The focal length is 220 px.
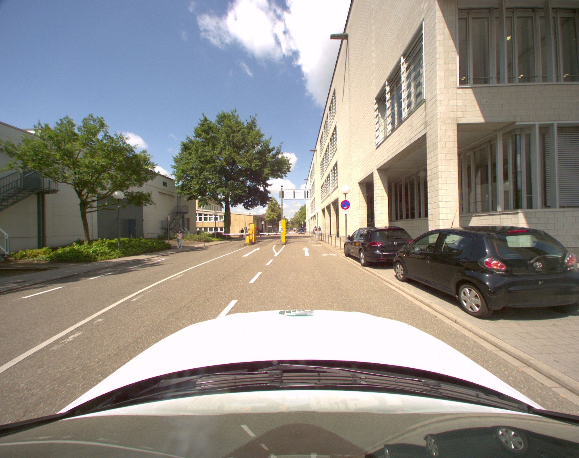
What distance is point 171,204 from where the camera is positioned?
3055cm

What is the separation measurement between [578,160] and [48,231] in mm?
28419

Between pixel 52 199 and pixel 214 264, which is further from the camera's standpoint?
pixel 52 199

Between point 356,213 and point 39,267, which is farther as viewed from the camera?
point 356,213

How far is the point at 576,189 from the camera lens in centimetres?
760

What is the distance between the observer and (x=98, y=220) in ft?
63.0

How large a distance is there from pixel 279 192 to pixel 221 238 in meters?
12.5

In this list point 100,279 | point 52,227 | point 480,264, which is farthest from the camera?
point 52,227

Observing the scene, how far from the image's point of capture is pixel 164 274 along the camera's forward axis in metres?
7.49

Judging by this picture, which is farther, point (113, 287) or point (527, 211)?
point (527, 211)

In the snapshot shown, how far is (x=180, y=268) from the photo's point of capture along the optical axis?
8.69 m

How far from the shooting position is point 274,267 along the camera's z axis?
842cm

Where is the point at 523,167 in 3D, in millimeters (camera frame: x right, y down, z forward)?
(8217, -2105, 7730)

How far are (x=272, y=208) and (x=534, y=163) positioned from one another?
5826cm

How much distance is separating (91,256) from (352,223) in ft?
56.3

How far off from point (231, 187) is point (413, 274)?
84.5 feet

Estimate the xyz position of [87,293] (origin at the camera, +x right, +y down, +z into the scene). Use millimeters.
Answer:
(-5186, 1630, 5453)

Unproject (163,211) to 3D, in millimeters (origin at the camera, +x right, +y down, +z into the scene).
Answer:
(-17212, -2126, 28676)

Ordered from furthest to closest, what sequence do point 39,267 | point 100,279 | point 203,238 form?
point 203,238
point 39,267
point 100,279

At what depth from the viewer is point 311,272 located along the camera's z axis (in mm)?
7480

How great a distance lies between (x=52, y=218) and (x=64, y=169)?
21.0 ft

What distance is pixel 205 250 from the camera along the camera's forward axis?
16982 mm

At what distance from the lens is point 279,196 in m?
22.8
